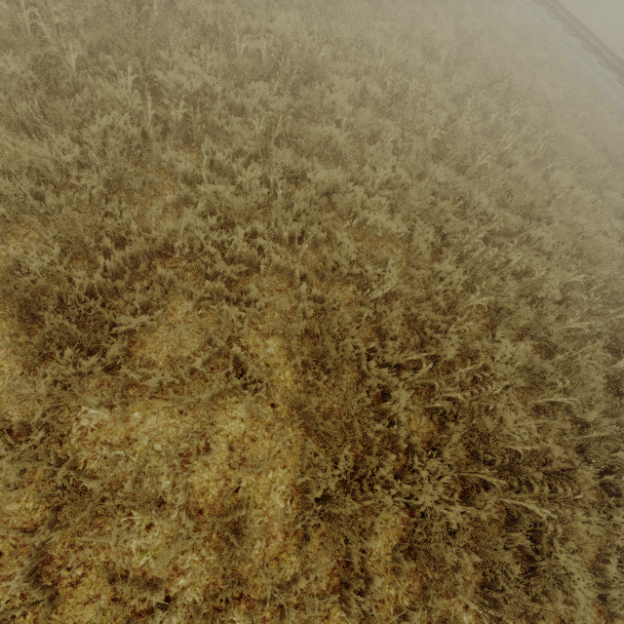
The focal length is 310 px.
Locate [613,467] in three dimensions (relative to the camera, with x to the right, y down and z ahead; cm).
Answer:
(450, 232, 465)

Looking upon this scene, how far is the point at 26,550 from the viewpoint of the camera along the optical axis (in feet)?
8.37

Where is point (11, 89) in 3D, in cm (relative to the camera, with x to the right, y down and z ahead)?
(-380, -282, 394)

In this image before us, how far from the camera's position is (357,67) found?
7051 millimetres

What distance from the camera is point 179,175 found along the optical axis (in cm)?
418

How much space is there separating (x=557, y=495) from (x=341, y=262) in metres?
3.93

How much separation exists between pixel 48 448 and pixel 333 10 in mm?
10256

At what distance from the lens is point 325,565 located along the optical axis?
305cm

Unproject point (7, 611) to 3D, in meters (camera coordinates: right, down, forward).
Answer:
(-2.23, 2.19, 2.28)

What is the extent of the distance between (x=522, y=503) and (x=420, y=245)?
366 centimetres

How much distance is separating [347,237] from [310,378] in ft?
7.54

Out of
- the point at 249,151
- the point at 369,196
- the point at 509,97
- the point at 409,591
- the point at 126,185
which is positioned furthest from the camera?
the point at 509,97

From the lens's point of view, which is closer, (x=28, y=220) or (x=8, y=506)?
(x=8, y=506)

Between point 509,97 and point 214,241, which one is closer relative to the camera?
point 214,241

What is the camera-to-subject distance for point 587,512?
433cm

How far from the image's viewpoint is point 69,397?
117 inches

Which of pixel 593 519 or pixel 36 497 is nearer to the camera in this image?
pixel 36 497

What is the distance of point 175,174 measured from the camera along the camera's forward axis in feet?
14.6

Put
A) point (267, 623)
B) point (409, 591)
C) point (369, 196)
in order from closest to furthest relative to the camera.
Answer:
point (267, 623)
point (409, 591)
point (369, 196)

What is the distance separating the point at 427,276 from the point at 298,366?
8.98 ft

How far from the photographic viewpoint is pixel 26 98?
413cm

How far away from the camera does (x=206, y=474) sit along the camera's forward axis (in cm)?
317

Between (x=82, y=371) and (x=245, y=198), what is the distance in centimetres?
289
